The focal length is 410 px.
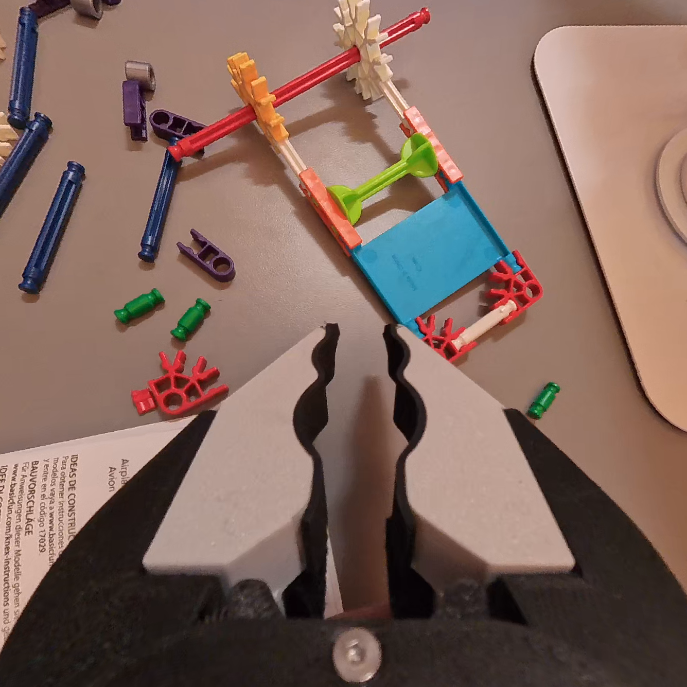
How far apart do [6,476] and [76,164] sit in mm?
119

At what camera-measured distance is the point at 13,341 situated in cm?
15.7

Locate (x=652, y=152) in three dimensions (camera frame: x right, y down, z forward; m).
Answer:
(0.164, -0.101, 0.218)

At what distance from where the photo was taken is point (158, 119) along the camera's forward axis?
0.19m

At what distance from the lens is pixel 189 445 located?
0.277ft

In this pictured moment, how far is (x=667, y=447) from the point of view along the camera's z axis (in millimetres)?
176

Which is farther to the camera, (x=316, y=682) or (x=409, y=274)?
(x=409, y=274)

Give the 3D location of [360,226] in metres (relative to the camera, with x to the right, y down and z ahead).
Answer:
(0.009, -0.052, 0.189)

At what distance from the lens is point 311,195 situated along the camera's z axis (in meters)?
0.18

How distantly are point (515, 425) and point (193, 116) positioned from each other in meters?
0.19

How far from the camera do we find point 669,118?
0.740 ft

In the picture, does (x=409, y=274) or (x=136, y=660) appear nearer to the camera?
(x=136, y=660)

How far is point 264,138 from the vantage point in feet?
0.64

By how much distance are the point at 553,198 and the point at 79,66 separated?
0.22m

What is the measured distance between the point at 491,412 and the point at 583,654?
0.05 m

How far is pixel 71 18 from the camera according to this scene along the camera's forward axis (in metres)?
0.20

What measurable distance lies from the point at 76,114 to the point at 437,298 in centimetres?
17.0

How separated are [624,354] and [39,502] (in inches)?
9.27

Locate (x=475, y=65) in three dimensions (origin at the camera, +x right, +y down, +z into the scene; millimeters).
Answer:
(70, -145, 223)

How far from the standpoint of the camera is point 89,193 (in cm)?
17.7
